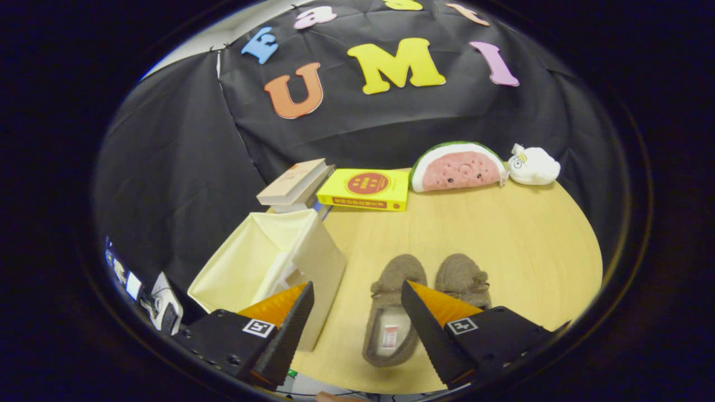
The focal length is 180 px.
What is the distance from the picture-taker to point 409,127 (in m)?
0.691

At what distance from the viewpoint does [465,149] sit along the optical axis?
0.430 meters

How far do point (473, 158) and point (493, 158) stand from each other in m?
0.071

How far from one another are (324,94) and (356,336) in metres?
0.956

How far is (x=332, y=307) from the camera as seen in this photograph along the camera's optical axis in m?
0.269

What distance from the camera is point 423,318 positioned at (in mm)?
85

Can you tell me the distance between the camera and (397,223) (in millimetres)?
437

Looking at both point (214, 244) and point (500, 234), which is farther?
point (214, 244)

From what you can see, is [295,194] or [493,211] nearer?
[493,211]

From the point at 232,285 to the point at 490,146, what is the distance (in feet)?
3.488

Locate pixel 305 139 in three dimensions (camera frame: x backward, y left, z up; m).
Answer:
(-0.835, 0.292, 0.383)

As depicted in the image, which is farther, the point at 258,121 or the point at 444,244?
the point at 258,121

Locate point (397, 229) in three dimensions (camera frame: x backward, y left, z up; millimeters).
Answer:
(-419, -82, -69)

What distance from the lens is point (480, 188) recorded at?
1.515 feet

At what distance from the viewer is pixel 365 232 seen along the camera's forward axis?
0.437 m

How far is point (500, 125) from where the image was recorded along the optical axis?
54.9 centimetres

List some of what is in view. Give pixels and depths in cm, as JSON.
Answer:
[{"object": "cream fabric storage box", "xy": [268, 268], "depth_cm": 36.5}]

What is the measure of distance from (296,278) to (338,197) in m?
0.332
